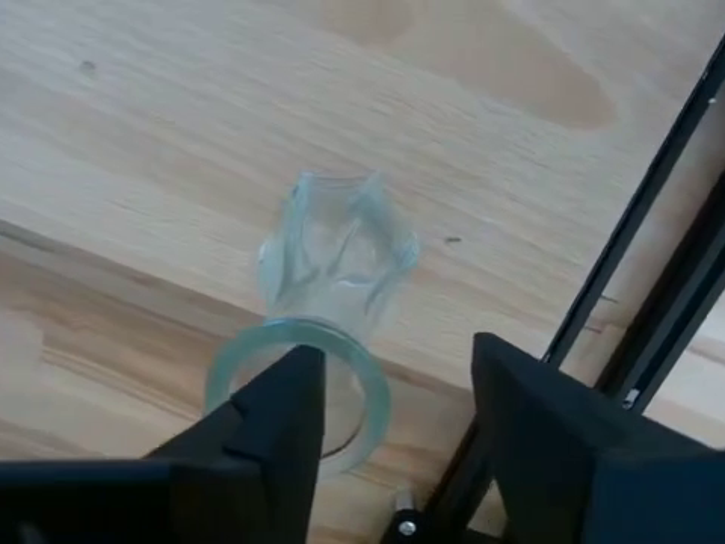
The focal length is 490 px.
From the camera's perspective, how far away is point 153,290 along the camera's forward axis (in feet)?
0.900

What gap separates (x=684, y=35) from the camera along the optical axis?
0.186m

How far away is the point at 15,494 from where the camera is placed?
0.034 m

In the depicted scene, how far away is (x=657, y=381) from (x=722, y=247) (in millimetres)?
76

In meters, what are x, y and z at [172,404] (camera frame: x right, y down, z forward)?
(-0.116, 0.081, 0.297)

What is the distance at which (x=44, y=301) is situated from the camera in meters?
0.279

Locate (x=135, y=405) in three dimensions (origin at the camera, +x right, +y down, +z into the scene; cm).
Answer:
(-14.0, 8.2, 29.8)

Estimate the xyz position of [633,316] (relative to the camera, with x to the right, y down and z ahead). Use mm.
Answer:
(148, 24, 270)

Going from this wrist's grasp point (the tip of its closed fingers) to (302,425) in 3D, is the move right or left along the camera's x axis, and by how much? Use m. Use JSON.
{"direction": "left", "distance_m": 0.018}

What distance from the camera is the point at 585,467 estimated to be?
0.204ft

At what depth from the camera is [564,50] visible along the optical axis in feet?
0.620

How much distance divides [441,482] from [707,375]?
0.542ft

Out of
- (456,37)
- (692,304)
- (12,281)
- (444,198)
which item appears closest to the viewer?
(456,37)

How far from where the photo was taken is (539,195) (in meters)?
0.207

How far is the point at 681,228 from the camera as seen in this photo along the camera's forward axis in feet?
0.832

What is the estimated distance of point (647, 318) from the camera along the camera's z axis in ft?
0.868

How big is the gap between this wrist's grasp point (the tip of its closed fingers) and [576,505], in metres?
0.050

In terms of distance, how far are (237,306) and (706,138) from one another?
238 mm

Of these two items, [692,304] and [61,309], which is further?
[61,309]

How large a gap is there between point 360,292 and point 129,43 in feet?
0.458

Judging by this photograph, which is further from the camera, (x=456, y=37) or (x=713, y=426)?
(x=713, y=426)

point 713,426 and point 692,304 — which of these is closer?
point 692,304

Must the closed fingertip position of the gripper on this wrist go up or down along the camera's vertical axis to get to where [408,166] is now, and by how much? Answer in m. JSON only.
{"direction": "up", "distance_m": 0.062}

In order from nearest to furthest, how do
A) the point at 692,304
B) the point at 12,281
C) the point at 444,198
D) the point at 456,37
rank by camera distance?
1. the point at 456,37
2. the point at 444,198
3. the point at 692,304
4. the point at 12,281

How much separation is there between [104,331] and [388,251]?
7.13 inches

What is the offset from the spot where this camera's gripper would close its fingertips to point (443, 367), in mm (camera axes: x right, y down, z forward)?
(30, 27, 125)

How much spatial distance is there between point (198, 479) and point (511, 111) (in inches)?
7.52
